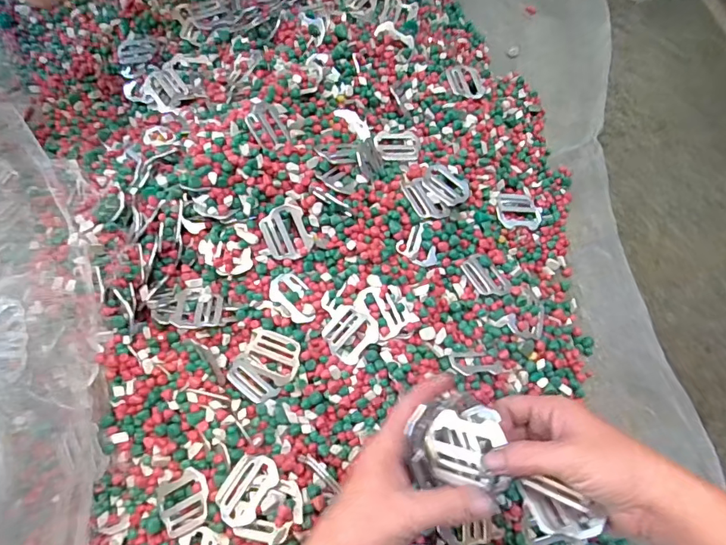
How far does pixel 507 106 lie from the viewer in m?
0.64

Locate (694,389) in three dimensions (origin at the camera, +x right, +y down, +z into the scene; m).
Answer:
(0.366, 0.129, 0.517)

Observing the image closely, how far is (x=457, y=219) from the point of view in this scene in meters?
0.54

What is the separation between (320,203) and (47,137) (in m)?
0.40

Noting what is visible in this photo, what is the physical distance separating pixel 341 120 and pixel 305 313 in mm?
243

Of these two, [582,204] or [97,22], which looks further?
[97,22]

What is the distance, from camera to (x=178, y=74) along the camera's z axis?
633mm

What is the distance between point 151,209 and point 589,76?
0.60m

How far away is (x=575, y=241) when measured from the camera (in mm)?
577

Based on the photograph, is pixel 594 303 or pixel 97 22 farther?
pixel 97 22

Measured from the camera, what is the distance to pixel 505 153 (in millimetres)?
602

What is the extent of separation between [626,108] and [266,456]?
2.191 feet

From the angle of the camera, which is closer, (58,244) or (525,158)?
(58,244)

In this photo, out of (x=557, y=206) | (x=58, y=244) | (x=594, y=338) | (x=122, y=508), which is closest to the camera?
(x=122, y=508)

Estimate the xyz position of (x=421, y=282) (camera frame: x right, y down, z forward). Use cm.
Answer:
(6.3, 1.1, 49.9)

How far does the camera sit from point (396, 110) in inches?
23.99

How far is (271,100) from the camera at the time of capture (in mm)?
550

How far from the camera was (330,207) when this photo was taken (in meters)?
0.50

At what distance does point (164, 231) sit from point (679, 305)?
0.59m

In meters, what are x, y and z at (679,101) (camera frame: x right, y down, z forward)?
(0.460, -0.249, 0.680)

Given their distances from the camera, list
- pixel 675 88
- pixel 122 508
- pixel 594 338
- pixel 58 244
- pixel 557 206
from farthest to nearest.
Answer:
pixel 675 88 > pixel 557 206 > pixel 594 338 > pixel 58 244 > pixel 122 508

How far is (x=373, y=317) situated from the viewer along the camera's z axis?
481 mm

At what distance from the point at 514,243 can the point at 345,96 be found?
0.913 ft
